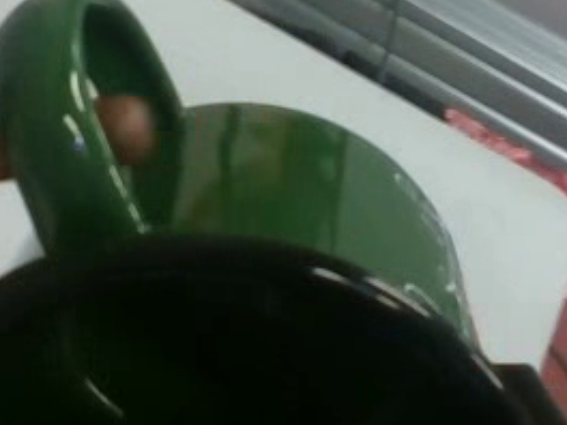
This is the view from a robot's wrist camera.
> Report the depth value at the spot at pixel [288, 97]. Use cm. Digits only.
68.3
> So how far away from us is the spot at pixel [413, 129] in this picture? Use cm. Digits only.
70.6
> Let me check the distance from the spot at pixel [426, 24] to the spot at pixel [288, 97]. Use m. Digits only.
0.252
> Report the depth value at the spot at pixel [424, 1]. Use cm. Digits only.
89.8
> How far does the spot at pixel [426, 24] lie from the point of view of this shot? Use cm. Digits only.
90.4
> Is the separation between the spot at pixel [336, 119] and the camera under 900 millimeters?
Yes.
